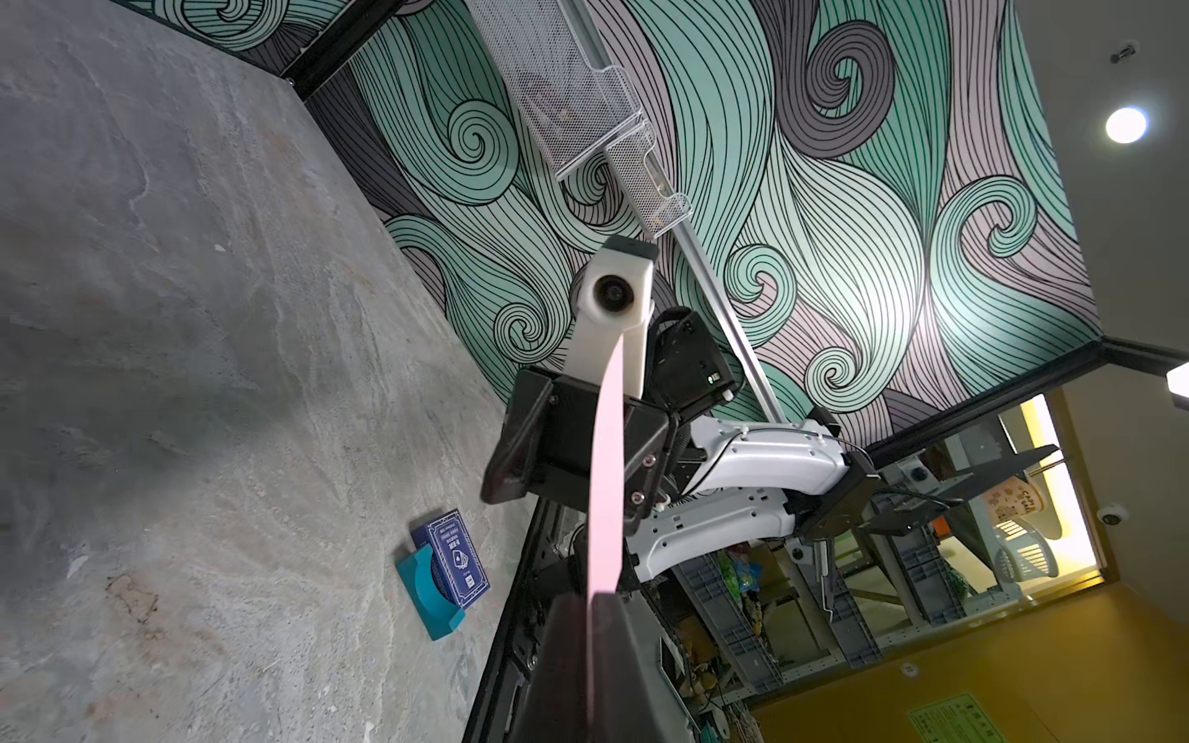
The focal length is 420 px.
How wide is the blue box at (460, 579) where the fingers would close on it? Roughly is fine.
It's about 5 centimeters across.
